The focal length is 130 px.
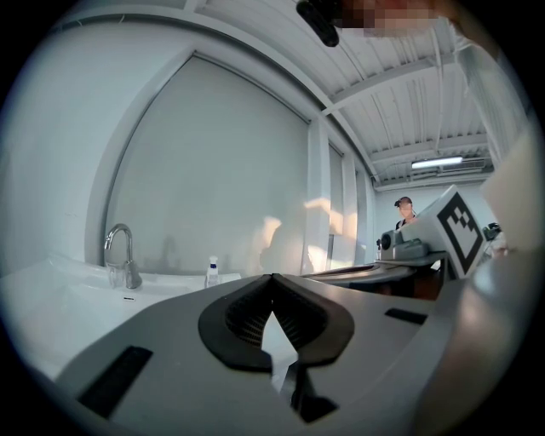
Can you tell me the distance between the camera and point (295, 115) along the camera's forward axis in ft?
4.22

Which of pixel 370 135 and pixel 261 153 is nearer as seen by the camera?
pixel 261 153

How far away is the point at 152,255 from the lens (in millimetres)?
506

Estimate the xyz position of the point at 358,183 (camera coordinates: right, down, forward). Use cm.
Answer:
(187.0, -67.2, 238.4)

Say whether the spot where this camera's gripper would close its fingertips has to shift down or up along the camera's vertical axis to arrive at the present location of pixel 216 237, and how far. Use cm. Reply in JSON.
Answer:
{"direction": "down", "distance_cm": 7.9}

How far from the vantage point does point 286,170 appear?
3.705 feet

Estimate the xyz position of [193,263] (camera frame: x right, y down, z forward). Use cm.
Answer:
(-43.2, 27.3, 63.7)

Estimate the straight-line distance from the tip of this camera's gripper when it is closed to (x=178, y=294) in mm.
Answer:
541

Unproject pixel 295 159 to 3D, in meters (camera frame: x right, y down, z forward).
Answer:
(0.243, -0.554, 1.215)

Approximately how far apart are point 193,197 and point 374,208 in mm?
3632

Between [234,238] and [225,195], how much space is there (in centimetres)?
27.8

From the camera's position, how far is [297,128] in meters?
1.29

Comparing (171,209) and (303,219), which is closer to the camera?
(171,209)

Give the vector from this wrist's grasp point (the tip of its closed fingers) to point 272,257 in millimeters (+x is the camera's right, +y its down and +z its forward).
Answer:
(3, 282, 875)

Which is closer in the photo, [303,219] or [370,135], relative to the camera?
[303,219]

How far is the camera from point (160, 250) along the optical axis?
53.4 centimetres

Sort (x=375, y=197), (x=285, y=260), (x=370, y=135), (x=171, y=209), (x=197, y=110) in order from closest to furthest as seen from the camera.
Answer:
(x=171, y=209) < (x=197, y=110) < (x=285, y=260) < (x=370, y=135) < (x=375, y=197)

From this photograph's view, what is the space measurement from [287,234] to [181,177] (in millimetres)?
882

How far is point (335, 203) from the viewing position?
5.611ft

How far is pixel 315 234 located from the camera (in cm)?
118.7

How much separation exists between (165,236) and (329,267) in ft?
6.79

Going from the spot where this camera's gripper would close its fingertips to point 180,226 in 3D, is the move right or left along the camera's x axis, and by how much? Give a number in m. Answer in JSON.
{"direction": "left", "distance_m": 0.490}

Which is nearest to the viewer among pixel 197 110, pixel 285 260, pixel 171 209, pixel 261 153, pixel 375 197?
pixel 171 209

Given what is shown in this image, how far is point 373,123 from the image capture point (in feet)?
4.62

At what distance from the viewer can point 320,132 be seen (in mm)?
1306

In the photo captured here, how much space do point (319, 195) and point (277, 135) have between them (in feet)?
2.30

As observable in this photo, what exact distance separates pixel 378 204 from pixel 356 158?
1591 mm
